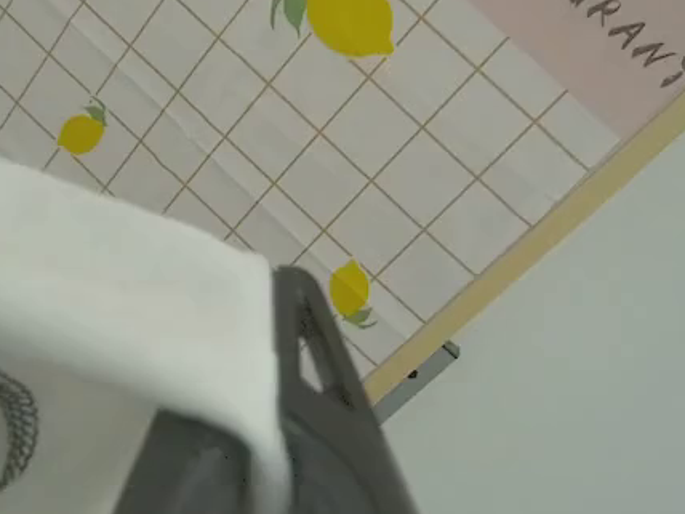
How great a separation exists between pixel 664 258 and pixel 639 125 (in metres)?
0.22

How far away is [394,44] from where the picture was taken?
52.2 cm

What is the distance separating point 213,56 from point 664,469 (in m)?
0.56

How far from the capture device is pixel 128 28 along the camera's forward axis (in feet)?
1.79

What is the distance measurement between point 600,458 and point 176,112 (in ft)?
1.68

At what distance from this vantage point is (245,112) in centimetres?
55.2

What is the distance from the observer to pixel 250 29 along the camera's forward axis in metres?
0.53

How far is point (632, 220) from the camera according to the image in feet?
2.30

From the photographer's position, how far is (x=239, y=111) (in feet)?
1.81

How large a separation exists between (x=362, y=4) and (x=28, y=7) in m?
0.25

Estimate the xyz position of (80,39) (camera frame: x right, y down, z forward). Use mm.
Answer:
(-193, -161, 555)

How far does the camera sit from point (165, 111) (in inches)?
22.08

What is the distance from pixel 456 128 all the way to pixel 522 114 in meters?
0.04

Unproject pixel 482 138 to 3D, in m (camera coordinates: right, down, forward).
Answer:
(0.091, -0.079, 0.533)

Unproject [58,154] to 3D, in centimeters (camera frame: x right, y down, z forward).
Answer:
(-22.0, -7.9, 58.6)

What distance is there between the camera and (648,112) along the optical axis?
1.690ft

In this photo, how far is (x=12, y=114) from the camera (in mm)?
582

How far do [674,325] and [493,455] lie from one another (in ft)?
0.68
